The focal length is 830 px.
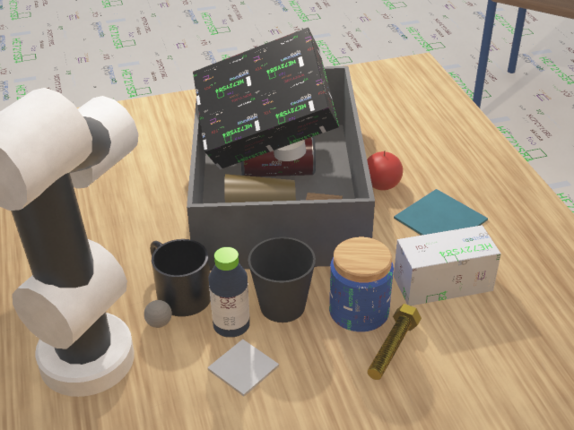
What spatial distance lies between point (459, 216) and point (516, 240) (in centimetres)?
9.5

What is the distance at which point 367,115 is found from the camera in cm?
153.7

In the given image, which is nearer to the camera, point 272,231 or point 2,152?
point 2,152

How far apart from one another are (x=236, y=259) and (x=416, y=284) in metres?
0.257

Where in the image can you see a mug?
(181, 288)

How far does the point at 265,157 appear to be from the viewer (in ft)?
4.401

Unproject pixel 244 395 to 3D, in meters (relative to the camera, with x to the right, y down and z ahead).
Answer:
(-0.053, 0.226, 1.034)

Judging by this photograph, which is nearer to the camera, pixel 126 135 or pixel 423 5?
pixel 126 135

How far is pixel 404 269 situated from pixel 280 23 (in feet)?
7.626

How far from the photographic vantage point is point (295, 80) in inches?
49.94

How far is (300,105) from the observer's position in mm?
1244

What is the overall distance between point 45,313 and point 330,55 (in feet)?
7.546

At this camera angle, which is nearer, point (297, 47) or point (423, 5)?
point (297, 47)

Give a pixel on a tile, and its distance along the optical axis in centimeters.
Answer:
(439,214), 130.2 centimeters

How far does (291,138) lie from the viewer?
4.187ft

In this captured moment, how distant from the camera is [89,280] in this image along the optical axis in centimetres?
97.1

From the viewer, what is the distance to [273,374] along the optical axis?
1.061m

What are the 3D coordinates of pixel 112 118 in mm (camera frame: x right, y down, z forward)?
(-241, -133, 1141)

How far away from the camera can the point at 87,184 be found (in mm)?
1134
